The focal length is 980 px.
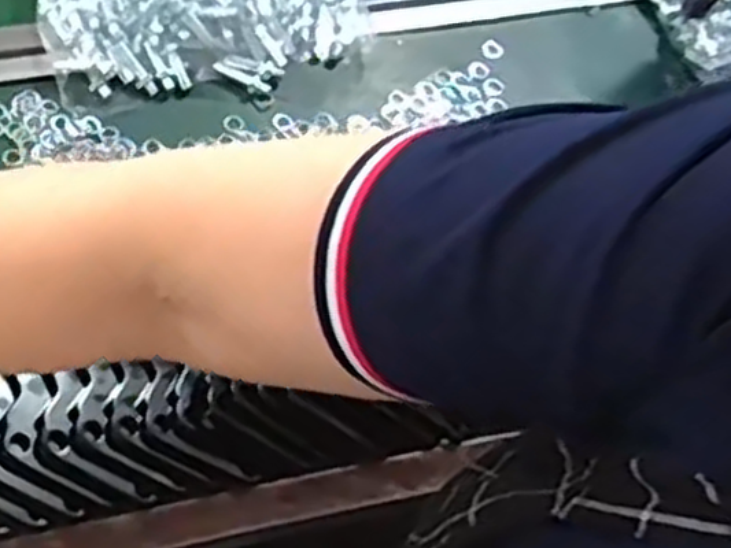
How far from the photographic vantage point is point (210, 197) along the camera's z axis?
0.315 m

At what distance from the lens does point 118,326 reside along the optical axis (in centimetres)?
33.9

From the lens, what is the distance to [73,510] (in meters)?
0.456

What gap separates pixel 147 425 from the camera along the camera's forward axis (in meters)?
0.478

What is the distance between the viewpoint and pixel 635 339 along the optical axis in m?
0.256

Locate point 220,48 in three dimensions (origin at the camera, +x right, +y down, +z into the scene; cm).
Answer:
(-8.9, -13.8, 59.4)

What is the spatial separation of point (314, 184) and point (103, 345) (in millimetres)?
101

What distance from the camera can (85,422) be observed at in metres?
0.469

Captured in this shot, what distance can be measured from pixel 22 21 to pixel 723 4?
45.3cm

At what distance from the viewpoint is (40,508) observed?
1.478 feet

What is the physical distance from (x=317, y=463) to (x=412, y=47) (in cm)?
28.9

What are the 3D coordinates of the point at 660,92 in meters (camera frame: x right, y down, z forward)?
(0.185, -0.120, 0.707)

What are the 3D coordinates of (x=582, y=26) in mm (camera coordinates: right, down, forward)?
(137, -165, 699)

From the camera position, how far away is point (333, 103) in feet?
2.046

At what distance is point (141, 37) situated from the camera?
58.0 centimetres

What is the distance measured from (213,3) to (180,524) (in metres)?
0.312
